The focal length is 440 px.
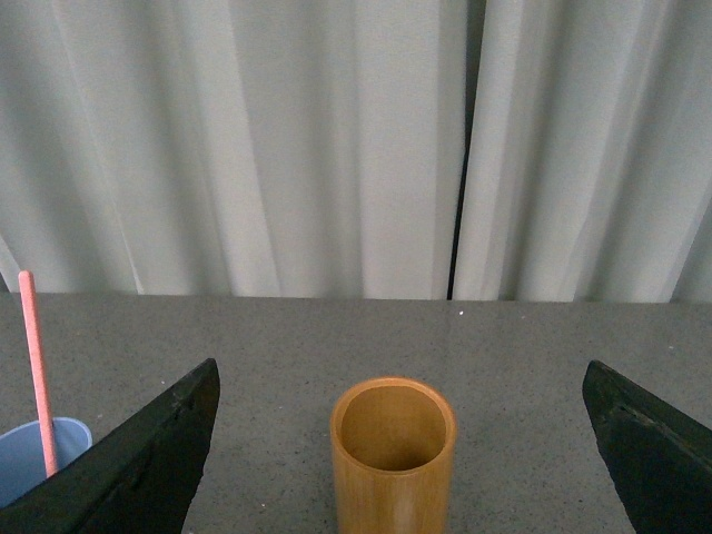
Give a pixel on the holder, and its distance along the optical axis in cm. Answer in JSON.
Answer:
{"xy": [393, 458], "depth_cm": 33.7}

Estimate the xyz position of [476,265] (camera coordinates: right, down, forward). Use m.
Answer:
(0.164, -0.010, 0.608)

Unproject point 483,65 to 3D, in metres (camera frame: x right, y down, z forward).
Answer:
(0.138, -0.226, 0.480)

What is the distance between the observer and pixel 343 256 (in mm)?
650

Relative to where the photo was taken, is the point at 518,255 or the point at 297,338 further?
the point at 518,255

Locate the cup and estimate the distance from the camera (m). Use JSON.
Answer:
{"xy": [31, 456], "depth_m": 0.316}

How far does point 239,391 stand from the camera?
1.604 feet

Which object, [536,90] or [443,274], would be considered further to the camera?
[443,274]

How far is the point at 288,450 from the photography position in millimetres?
421

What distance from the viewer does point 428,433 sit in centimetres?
32.1

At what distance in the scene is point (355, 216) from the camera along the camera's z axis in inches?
23.98

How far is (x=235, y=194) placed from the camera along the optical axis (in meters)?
0.575

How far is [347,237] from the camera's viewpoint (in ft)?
2.075

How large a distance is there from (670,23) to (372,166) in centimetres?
35.7

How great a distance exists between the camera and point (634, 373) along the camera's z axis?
1.649 ft

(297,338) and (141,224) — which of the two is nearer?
(297,338)

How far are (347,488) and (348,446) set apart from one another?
0.085 feet

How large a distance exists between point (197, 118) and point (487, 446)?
499mm

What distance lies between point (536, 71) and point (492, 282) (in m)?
0.274
